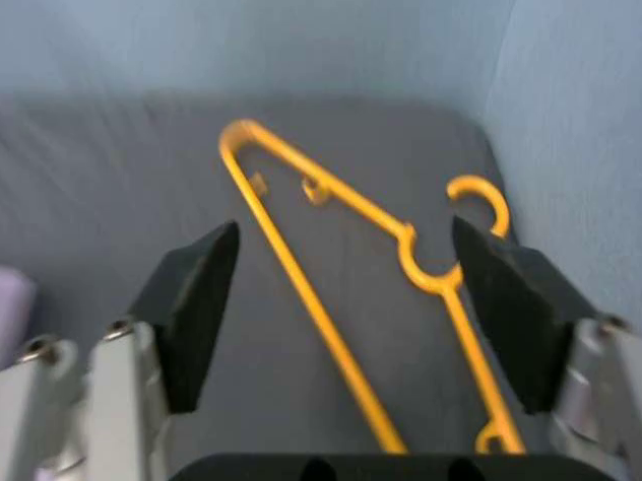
Operator: Which is nearer to the camera, would you say: point (337, 378) or point (289, 201)?
Robot: point (337, 378)
Operator: Which is nearer to the camera, would you say: point (87, 267) or point (450, 401)?
Robot: point (450, 401)
Operator: Which is nearer to the camera, would you say: point (355, 267) or point (317, 385)?
Robot: point (317, 385)
Operator: Depth of point (127, 233) from the viewer? A rough figure will do.
Robot: 12 inches
